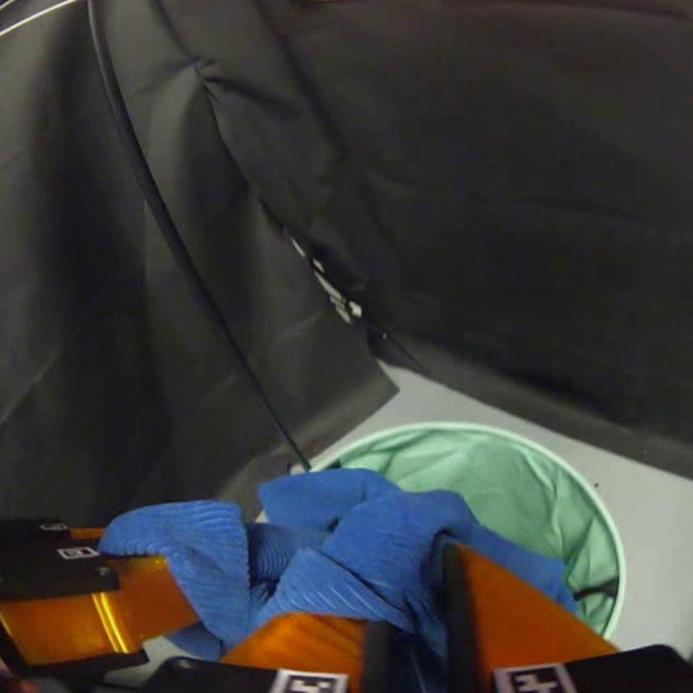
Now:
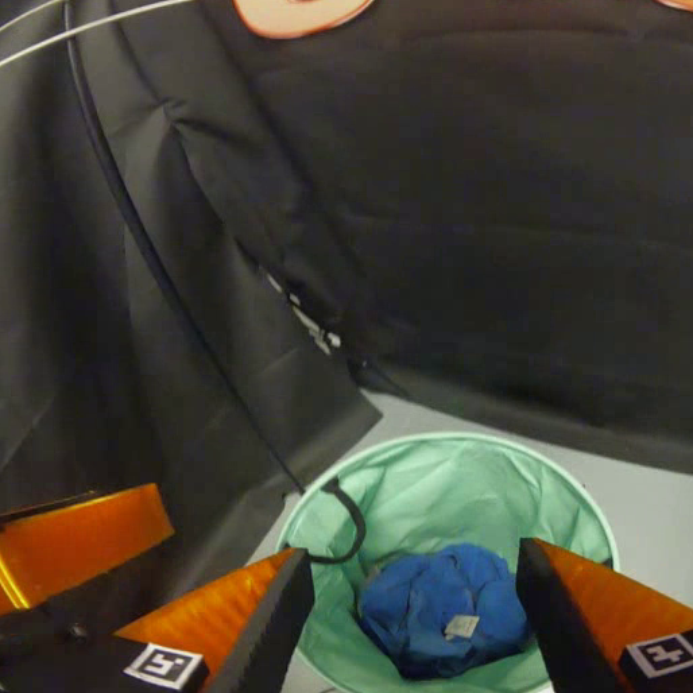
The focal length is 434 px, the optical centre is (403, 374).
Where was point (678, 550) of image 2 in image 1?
[683, 563]
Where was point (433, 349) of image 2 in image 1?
[456, 329]
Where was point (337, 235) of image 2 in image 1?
[366, 203]
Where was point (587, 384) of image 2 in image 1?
[611, 380]
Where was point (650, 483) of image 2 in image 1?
[662, 488]
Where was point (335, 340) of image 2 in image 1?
[356, 309]
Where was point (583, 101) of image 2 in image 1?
[637, 82]
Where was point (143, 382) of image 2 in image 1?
[153, 343]
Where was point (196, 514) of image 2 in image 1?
[196, 480]
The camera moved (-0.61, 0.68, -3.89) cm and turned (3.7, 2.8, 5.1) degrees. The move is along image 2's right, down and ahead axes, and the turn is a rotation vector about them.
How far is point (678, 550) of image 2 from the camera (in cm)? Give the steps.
Same point in image 1: (683, 563)
Lens distortion: too large to triangulate
Estimated depth ≈ 86.6 cm
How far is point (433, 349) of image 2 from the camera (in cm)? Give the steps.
Same point in image 1: (456, 329)
Lens distortion: small
Without the rotation = (456, 329) rotated by (-3.7, -2.8, -5.1) degrees = (431, 354)
Disparity in y = 354 - 349 = 5 px, too small to triangulate
Estimated depth ≈ 98.0 cm
